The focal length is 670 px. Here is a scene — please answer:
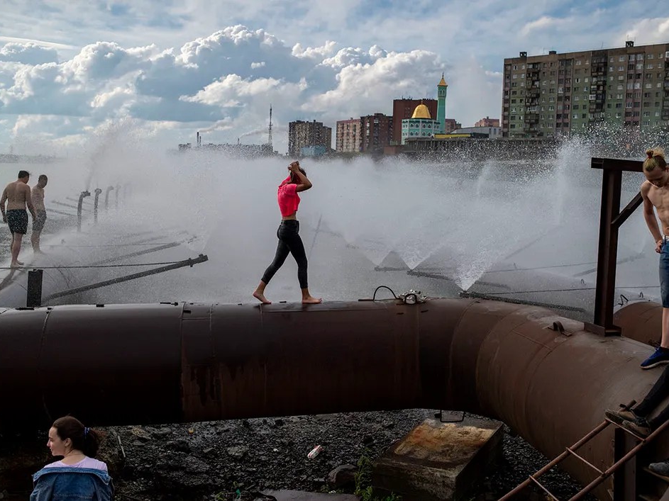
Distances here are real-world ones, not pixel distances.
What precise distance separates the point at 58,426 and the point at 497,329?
13.6 ft

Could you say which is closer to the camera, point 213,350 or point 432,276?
point 213,350

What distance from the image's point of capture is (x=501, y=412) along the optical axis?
6.15m

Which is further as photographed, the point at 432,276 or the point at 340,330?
the point at 432,276

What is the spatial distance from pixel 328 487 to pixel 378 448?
3.82ft

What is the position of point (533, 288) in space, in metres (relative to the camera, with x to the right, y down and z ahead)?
(5.30, 1.02, 17.89)

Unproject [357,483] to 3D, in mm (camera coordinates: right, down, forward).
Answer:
(254, 2529, 7294)

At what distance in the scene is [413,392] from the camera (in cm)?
690

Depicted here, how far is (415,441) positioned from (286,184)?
327cm

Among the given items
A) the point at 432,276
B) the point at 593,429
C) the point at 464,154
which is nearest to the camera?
the point at 593,429

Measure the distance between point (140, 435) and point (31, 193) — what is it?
7.03 metres

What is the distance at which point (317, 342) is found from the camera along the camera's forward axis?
6.75 meters

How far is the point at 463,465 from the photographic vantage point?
668 cm

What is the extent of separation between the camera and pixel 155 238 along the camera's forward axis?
25129 mm

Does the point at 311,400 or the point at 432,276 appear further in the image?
the point at 432,276

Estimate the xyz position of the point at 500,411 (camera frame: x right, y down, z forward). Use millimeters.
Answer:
(1523, 1478, 6159)

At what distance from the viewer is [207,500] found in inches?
281

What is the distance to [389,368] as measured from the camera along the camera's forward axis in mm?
6840

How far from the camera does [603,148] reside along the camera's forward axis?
70355 mm

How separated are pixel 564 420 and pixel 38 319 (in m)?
4.88

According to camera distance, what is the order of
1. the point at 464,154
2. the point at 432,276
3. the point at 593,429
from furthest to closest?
the point at 464,154, the point at 432,276, the point at 593,429

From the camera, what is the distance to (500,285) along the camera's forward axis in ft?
61.1

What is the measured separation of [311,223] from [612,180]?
3039 cm
